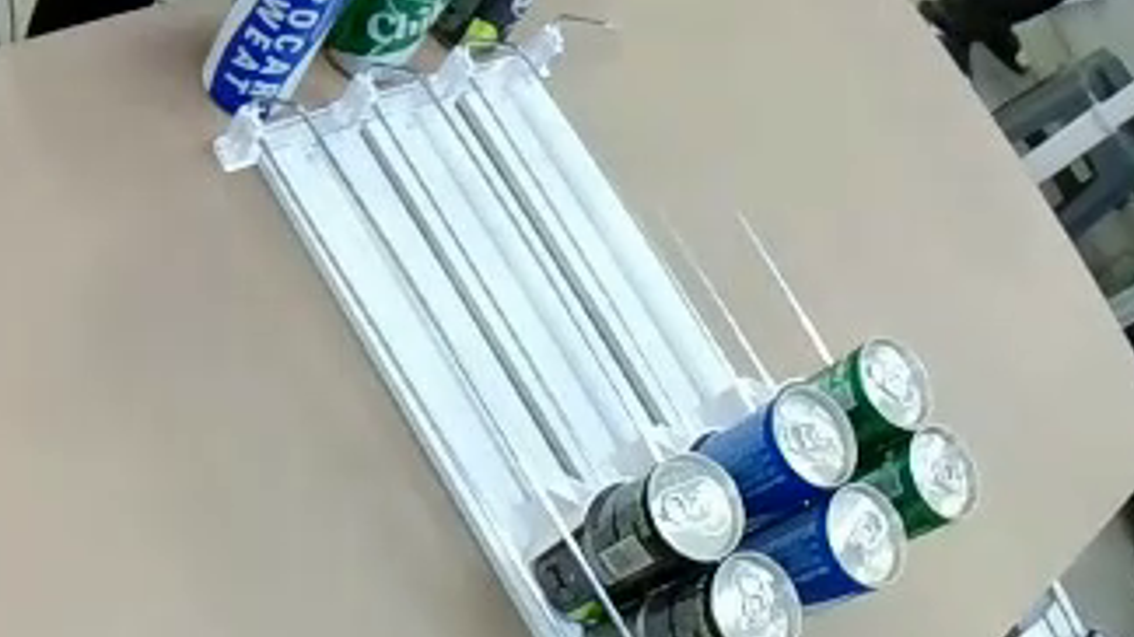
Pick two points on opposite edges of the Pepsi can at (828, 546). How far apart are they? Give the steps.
Physical size ≈ 4.5 cm
Opposite edges: (809, 508), (851, 592)
Apparent size = √((851 − 809)² + (592 − 508)²) = 94 px
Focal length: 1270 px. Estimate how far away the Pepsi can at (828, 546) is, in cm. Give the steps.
Depth = focal length × physical size / apparent size = 1270 × 4.5 / 94 = 60.8 cm
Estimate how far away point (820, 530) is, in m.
0.576
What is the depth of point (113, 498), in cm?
58.4
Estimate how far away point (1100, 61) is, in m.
2.223
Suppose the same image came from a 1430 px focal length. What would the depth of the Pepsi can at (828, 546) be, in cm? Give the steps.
Depth = focal length × physical size / apparent size = 1430 × 4.5 / 94 = 68.5 cm
